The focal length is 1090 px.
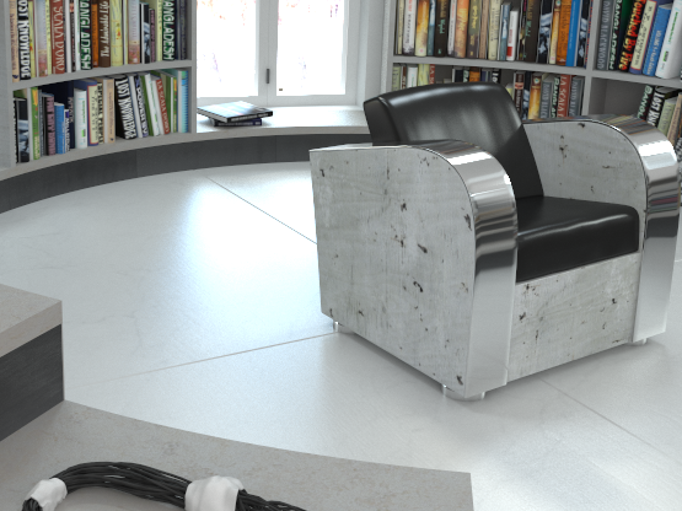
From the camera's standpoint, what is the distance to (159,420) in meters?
2.78

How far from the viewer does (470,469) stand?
2.64m

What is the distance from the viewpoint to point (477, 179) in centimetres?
278

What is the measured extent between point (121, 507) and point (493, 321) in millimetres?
1555

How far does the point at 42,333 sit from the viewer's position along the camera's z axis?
5.52 ft

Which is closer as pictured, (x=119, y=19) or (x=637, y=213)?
(x=637, y=213)

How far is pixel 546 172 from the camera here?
343 cm

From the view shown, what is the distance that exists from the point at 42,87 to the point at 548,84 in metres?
2.28

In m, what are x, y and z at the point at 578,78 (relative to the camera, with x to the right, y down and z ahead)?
(1.09, -0.82, 5.02)

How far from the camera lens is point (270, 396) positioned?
294 cm

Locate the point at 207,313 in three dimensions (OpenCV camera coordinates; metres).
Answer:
(-0.42, 0.18, 3.42)

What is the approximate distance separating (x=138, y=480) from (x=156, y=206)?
2.98 m

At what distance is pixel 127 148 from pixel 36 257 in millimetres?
1025

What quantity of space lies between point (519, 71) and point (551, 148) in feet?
5.95

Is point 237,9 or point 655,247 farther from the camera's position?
point 237,9

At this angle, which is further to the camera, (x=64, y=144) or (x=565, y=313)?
(x=64, y=144)

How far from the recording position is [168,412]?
2824 millimetres

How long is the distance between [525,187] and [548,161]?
108 millimetres

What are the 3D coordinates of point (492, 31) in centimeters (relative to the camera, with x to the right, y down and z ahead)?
(70, -103, 499)

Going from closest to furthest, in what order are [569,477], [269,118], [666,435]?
[569,477], [666,435], [269,118]

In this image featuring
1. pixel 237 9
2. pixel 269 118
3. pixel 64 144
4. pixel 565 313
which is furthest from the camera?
pixel 237 9

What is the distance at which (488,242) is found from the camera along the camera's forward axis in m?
2.79

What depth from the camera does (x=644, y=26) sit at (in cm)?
473
